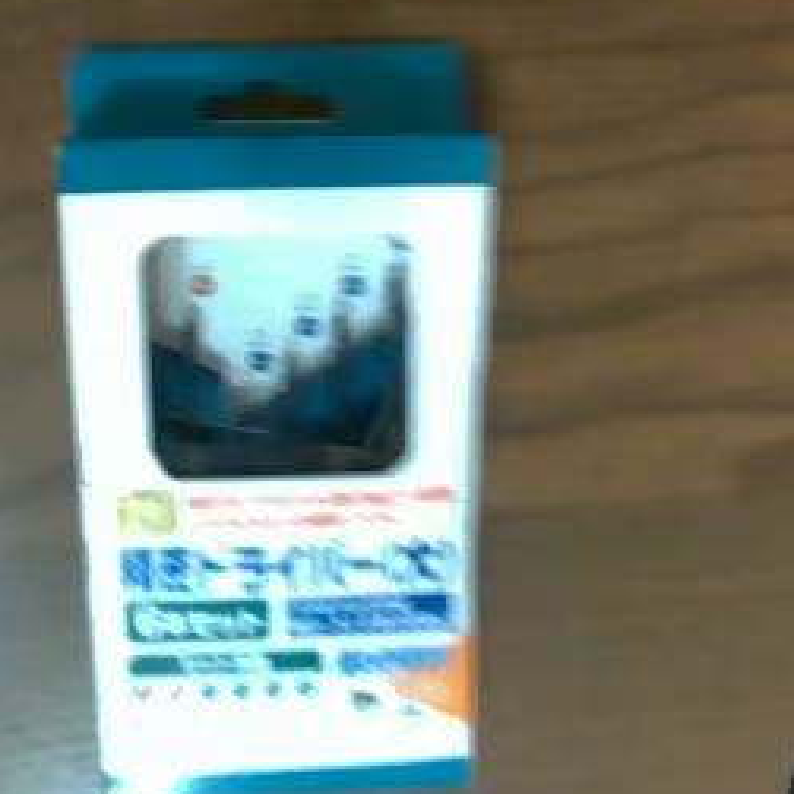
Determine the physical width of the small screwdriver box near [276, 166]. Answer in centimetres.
7.5 centimetres
